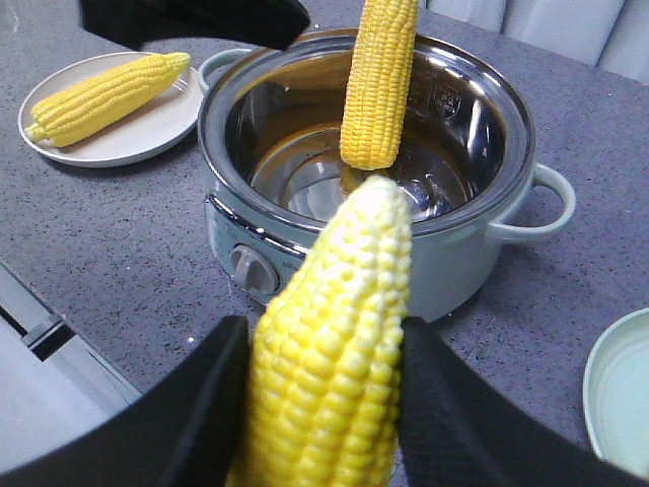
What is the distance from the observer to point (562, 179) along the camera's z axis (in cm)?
33.9

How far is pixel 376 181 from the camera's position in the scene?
0.118m

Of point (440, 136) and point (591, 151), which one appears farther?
point (591, 151)

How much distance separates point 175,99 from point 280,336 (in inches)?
20.87

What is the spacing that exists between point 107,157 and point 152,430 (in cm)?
47.9

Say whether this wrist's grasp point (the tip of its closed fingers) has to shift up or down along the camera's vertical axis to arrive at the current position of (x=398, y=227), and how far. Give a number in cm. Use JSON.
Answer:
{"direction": "up", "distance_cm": 3.0}

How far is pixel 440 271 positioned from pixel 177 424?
27.0cm

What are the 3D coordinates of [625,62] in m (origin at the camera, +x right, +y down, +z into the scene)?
(0.357, -0.194, 0.603)

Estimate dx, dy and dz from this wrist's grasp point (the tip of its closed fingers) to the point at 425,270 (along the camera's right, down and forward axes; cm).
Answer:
(6.4, -0.2, 19.7)

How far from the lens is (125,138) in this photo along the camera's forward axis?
0.543 m

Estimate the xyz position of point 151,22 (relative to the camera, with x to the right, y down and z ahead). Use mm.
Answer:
(-73, -87, 216)

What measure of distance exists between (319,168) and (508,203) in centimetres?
19.1

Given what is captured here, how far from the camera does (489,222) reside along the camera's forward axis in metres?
0.316

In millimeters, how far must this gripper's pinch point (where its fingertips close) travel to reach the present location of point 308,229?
175

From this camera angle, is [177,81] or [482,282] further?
[177,81]

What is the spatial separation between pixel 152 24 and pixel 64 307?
28.8cm

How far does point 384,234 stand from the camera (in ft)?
0.362

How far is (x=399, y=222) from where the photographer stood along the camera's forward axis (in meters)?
0.113

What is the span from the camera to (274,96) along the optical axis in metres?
0.428

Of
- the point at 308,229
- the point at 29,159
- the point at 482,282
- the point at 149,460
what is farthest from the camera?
the point at 29,159

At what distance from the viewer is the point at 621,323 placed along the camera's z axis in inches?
14.80

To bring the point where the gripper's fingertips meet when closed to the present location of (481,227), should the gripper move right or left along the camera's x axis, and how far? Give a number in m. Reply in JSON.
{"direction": "right", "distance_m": 0.098}

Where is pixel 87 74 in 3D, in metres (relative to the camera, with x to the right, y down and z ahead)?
(-0.274, -0.176, 0.590)

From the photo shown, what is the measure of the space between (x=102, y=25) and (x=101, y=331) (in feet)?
0.857

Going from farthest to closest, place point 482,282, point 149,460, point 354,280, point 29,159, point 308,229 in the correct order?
1. point 29,159
2. point 482,282
3. point 308,229
4. point 354,280
5. point 149,460

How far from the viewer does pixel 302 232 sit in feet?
0.968

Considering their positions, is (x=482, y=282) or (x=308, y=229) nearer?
(x=308, y=229)
